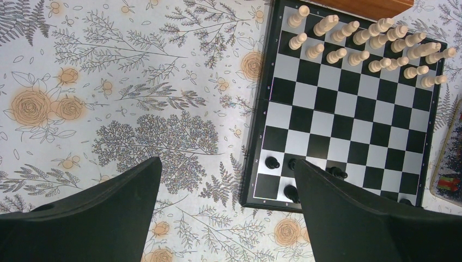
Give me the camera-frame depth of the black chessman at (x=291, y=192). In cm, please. Estimated at 30.7 centimeters.
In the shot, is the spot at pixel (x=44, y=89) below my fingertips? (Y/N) N.
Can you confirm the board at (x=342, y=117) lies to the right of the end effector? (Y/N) Y
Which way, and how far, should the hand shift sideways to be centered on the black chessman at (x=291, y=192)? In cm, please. Looks like 8.0 centimeters to the right.
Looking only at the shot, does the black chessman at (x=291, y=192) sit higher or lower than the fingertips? The black chessman at (x=291, y=192) is lower in the shot.
